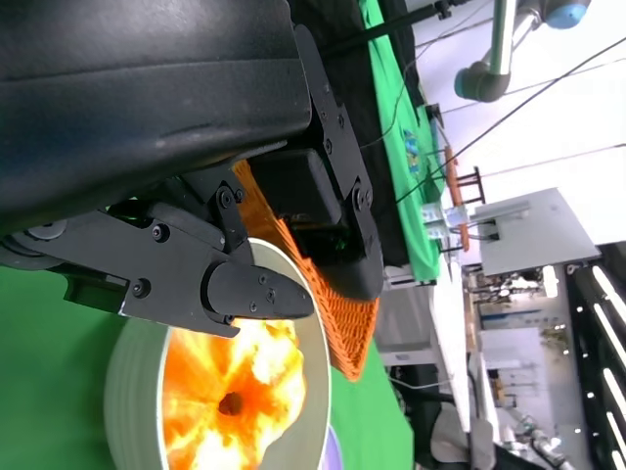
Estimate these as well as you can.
The bowl located at (128,391) from pixel (487,407), distance? Roughly is fine. 99 inches.
Pixel (448,374) from pixel (82,355), distance? Roughly is fine. 49 inches.
Pixel (76,347) from pixel (468,94), distance? Roughly is fine. 63 inches.
Pixel (350,158) from pixel (555,298), distance? Roughly is fine. 257 inches.
Is the camera closer to pixel (448,374) than to the bowl located at (128,391)? No.
Of pixel (487,407) and pixel (76,347), which one is farther from the camera? Pixel (487,407).
I'd like the distance from the camera to pixel (350,158). Roughly is fine. 5 inches.
